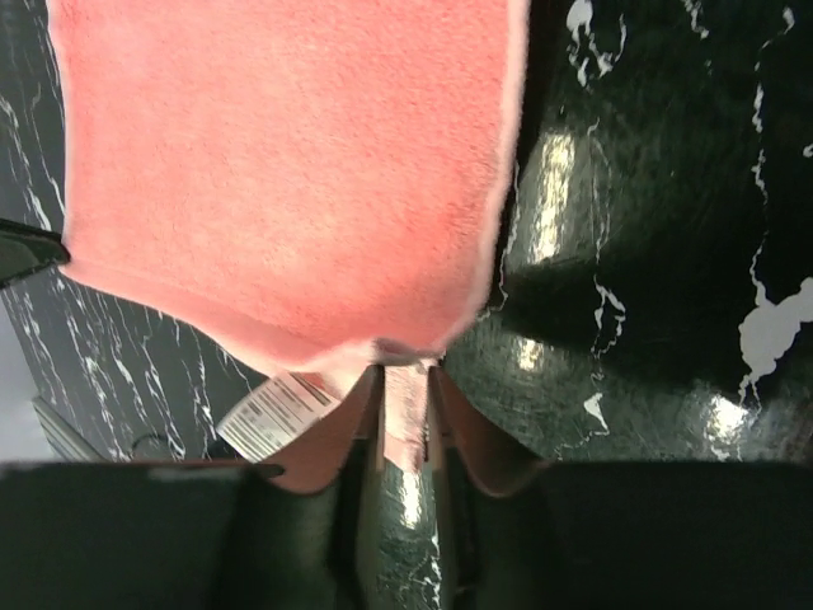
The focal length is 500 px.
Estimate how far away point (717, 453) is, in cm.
13.1
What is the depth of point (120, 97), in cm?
22.2
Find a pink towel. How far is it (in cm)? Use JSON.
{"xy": [292, 165], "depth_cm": 17.8}
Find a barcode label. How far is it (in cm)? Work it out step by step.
Position in the image: (286, 406)
Opposite edges: (233, 446), (312, 384)
Span in the image = √((312 − 233)² + (446 − 384)²) = 100 px
Physical span ≈ 4.3 cm
Depth = focal length × physical span / span in the image = 500 × 4.3 / 100 = 21.5 cm
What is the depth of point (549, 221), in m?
0.137
